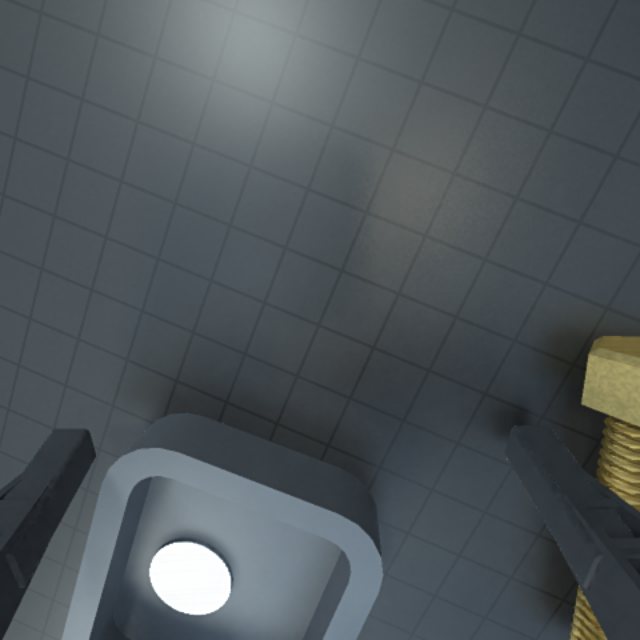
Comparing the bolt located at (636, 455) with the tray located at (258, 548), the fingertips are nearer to the tray.
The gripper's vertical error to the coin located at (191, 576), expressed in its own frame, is 2in down.
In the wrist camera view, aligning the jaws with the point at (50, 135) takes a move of 3in left and 3in up.
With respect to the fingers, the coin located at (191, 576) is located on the left.
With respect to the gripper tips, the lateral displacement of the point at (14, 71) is 3in left.
